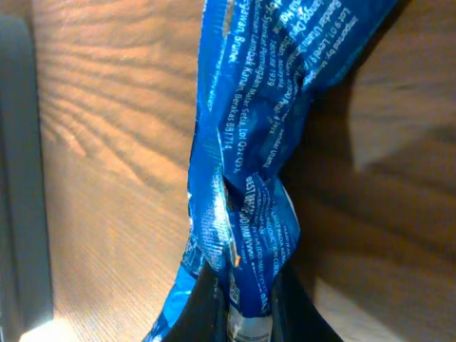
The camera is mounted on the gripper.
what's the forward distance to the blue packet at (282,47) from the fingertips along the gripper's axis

0.5 centimetres

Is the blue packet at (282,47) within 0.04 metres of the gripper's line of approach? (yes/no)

no

